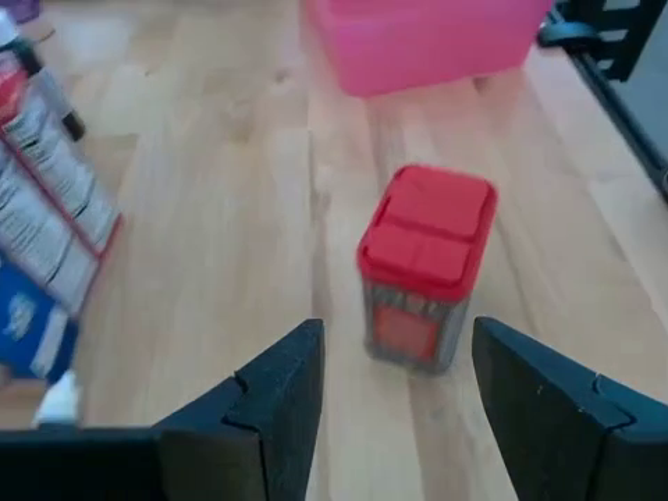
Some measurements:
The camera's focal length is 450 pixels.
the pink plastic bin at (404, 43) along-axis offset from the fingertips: 0.28 metres
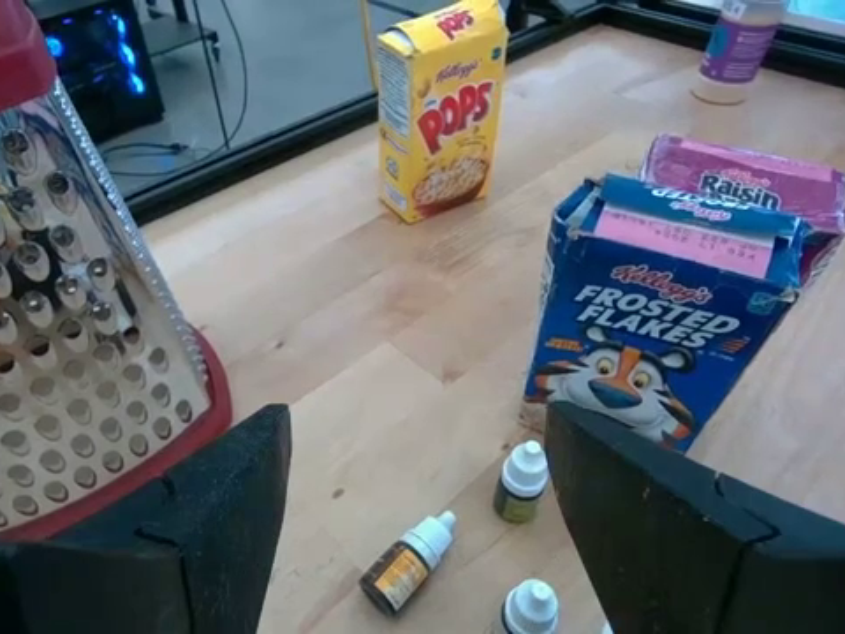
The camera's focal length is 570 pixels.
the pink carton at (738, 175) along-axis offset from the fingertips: 0.13 metres
